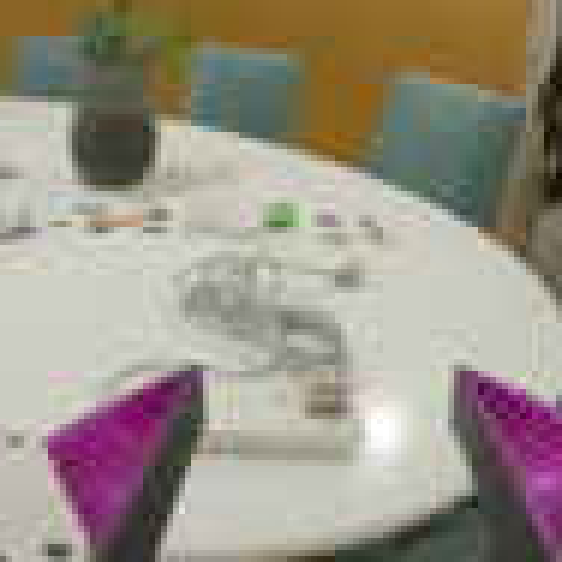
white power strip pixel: column 283, row 415
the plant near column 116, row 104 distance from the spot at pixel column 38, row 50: 4.5ft
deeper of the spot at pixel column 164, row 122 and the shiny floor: not in the image
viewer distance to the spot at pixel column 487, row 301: 2.5ft
